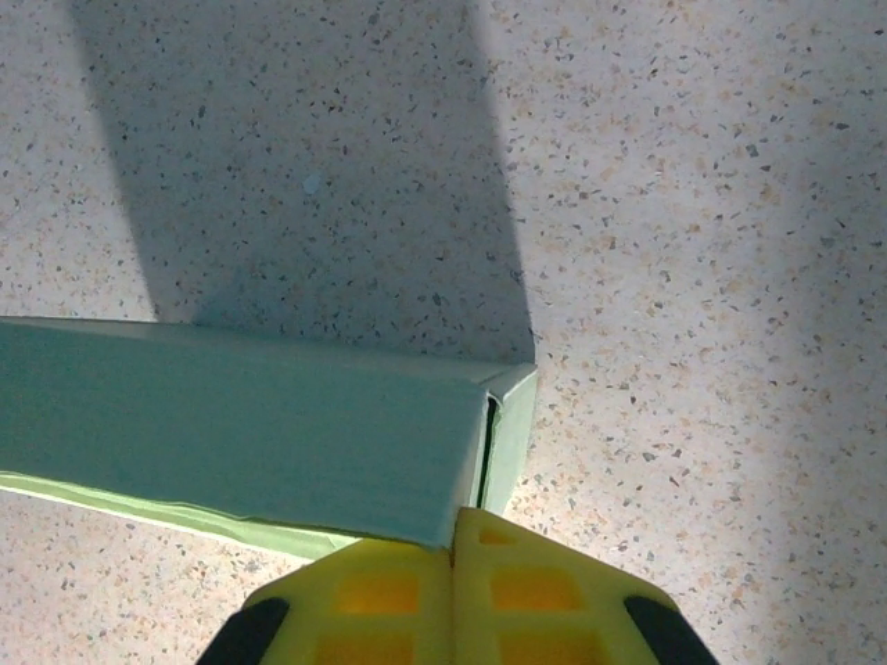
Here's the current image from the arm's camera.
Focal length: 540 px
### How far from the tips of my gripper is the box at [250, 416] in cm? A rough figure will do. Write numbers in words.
four centimetres

